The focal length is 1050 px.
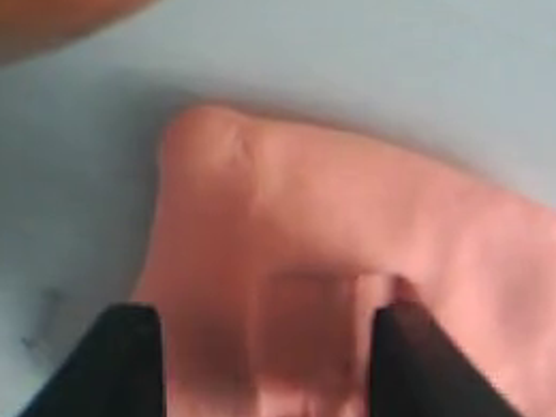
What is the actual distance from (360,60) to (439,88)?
10mm

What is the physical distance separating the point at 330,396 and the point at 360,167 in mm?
28

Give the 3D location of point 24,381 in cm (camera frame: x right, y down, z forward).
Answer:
(-3.5, 2.4, 15.0)

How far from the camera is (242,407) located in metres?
0.133

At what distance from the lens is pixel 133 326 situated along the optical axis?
111mm

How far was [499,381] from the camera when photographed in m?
0.130

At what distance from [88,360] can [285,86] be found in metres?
0.046

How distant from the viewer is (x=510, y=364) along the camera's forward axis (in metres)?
0.129

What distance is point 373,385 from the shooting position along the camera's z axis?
114mm

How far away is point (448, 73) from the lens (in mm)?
129

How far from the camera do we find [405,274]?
0.126m

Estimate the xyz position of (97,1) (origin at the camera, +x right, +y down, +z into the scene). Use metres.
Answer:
(-0.013, -0.014, 0.072)

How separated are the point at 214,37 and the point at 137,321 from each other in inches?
1.53

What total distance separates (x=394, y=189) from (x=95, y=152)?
4.0cm

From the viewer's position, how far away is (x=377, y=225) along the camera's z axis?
0.126 m

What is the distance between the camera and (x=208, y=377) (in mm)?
133

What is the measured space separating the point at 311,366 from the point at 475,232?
2.5cm

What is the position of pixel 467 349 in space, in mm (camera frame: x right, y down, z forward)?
(22, 16, 128)
